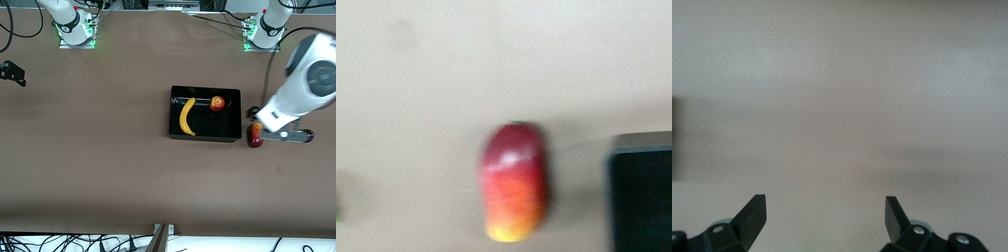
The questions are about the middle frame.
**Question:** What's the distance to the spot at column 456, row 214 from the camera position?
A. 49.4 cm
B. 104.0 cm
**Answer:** A.

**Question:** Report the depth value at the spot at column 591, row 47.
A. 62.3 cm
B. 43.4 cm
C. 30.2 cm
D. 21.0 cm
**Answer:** B.

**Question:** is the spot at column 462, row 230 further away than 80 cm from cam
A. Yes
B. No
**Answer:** B.

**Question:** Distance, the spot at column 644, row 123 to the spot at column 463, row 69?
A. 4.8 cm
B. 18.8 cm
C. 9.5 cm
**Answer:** B.

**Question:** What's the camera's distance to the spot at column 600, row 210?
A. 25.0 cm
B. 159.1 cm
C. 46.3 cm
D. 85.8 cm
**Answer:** C.

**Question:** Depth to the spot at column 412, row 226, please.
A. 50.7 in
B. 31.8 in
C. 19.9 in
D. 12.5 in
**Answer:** C.

